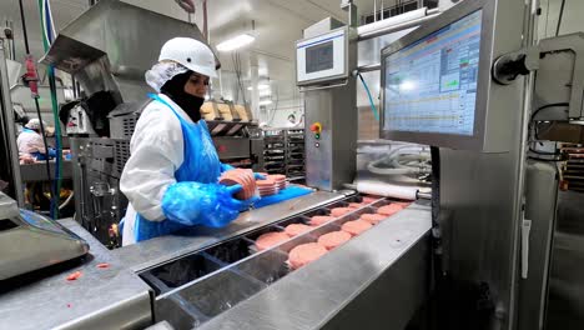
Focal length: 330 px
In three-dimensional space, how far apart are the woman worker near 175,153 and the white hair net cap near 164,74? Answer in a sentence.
A string stretched from the woman worker near 175,153 to the white hair net cap near 164,74 would measure 0.4 metres.
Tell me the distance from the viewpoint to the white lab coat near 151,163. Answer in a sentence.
The camera is separated from the white lab coat near 151,163 by 1.3 metres.
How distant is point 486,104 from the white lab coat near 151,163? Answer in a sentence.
Point 486,104 lies at a distance from the white lab coat near 151,163 of about 1.2 metres.
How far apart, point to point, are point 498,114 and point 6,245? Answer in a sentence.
A straight line from point 498,114 to point 6,245 would be 1.2 metres long.
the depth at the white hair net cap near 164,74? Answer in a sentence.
The white hair net cap near 164,74 is at a depth of 1.5 metres.
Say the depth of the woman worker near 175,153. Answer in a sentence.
The woman worker near 175,153 lies at roughly 1.4 metres from the camera.
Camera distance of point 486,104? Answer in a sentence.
The depth at point 486,104 is 0.9 metres.
